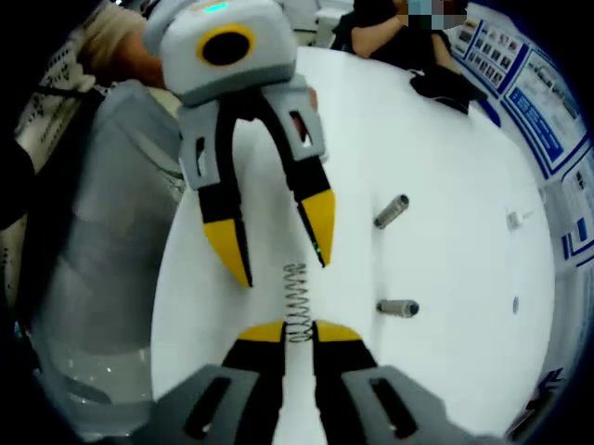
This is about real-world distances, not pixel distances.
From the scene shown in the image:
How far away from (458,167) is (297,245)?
0.330m

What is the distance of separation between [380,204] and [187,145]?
0.673 ft

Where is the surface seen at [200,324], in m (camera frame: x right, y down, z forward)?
(-0.099, 0.096, 0.160)

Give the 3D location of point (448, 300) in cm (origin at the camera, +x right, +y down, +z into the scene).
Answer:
(18.6, 9.0, 18.0)

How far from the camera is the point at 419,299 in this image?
180mm

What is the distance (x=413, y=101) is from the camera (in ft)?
1.053

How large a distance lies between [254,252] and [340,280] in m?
0.089

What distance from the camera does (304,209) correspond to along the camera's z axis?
111mm

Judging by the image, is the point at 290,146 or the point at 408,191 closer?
the point at 290,146

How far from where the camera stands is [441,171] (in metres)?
0.248

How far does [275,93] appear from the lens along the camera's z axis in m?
0.100

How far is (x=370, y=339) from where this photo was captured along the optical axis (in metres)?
0.165

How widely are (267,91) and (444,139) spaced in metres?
0.371

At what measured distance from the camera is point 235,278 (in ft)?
0.588

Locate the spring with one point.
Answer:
[297, 298]

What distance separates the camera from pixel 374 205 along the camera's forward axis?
21.6 cm

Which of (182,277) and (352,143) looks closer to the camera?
(182,277)

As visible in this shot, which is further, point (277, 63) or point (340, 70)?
point (340, 70)
